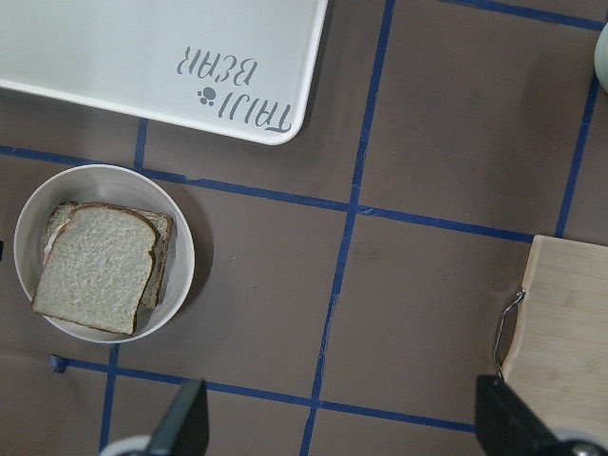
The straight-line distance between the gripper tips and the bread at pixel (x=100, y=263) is 38.8 cm.
